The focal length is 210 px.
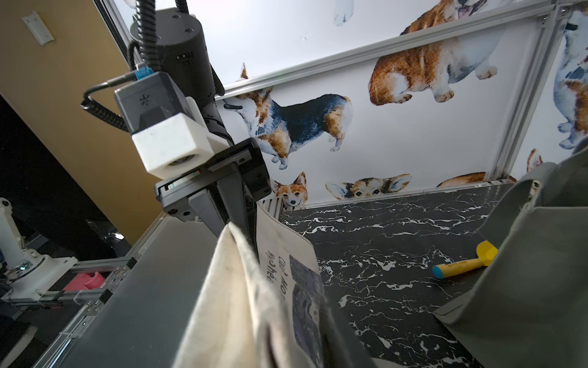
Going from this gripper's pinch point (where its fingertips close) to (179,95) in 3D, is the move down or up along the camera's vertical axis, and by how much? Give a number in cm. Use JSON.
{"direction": "up", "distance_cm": 9.3}

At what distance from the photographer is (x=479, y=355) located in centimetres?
32.6

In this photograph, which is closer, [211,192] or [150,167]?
[150,167]

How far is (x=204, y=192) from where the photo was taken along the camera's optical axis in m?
0.168

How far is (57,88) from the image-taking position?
31.58 inches

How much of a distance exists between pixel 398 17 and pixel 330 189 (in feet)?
1.588

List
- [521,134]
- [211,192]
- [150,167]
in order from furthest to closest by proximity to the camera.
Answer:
[521,134] > [211,192] > [150,167]

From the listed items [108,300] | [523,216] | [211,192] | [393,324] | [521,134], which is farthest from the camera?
[108,300]

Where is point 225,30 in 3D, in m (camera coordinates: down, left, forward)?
(-0.384, 0.159, 0.541)

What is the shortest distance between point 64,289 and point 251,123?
810 millimetres

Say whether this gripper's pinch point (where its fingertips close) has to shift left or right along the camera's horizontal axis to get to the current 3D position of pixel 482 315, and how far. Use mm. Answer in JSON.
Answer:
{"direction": "right", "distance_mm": 296}

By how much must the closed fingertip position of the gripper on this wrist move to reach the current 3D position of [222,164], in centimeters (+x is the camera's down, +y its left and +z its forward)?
(-6.9, 5.6, 8.5)

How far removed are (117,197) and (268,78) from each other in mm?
1021

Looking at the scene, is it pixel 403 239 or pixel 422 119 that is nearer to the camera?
pixel 403 239

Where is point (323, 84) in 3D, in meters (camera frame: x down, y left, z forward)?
(-0.268, -0.108, 0.581)

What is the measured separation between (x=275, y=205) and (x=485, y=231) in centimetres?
58.9

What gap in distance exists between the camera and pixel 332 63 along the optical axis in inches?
21.01

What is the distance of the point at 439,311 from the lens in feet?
1.302

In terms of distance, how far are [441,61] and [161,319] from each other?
0.944 m

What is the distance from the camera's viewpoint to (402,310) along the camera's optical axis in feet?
1.361

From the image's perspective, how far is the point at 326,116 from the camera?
0.628 m

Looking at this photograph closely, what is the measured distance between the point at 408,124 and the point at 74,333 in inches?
43.05

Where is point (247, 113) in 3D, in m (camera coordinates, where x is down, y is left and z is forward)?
(-0.217, 0.120, 0.654)

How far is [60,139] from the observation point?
0.930 metres

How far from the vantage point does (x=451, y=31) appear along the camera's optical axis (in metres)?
0.474

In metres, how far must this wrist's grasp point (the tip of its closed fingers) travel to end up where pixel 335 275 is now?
0.461

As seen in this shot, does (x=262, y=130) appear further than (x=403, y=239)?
Yes
